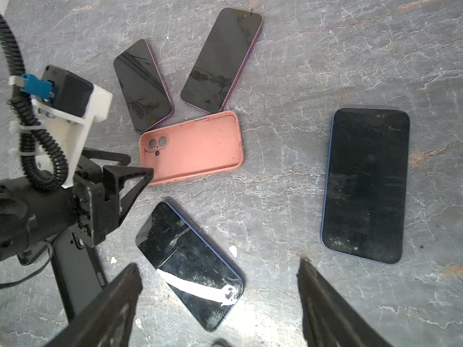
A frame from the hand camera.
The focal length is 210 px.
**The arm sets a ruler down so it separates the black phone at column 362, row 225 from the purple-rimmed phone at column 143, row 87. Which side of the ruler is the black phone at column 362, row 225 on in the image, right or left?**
right

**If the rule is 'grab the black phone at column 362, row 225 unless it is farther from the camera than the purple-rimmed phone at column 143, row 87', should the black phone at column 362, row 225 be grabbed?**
yes

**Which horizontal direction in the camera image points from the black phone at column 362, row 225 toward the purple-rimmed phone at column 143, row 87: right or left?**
left

